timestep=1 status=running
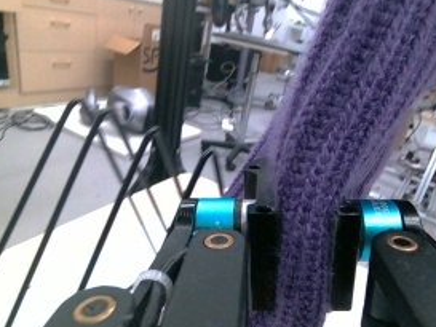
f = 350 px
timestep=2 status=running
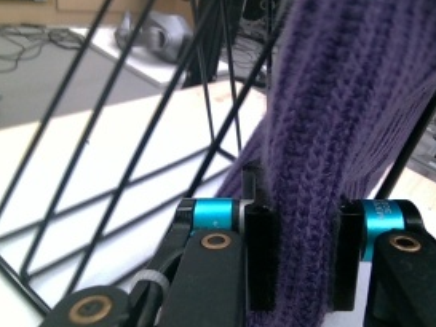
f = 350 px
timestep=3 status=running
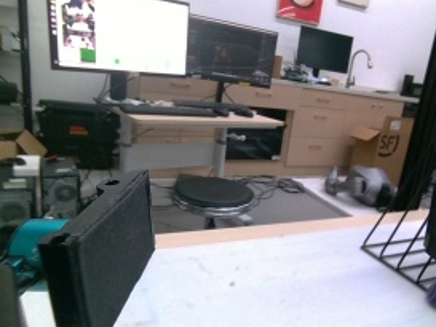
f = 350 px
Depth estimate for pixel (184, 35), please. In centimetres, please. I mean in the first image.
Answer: 114 cm
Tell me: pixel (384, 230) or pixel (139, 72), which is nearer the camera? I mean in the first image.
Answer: pixel (384, 230)
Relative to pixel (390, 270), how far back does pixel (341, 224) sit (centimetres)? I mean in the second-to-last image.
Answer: 2 cm
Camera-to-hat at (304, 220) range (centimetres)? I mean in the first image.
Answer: 8 cm
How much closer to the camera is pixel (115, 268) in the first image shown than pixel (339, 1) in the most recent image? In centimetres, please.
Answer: 313 cm
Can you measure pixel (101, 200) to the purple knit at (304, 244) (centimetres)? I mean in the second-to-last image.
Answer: 19 cm
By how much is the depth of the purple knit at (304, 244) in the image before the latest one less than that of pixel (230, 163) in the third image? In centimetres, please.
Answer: 284 cm
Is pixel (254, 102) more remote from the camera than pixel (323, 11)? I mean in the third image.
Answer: nope
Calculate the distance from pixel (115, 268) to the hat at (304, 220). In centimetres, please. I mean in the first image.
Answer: 29 cm
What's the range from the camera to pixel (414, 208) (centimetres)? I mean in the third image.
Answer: 140 cm
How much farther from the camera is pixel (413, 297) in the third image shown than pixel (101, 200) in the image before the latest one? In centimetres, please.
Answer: 13 cm
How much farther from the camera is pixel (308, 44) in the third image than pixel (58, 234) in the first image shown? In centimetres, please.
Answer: 288 cm
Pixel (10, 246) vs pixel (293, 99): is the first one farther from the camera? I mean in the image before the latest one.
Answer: yep
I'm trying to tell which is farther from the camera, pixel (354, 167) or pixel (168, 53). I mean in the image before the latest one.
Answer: pixel (168, 53)
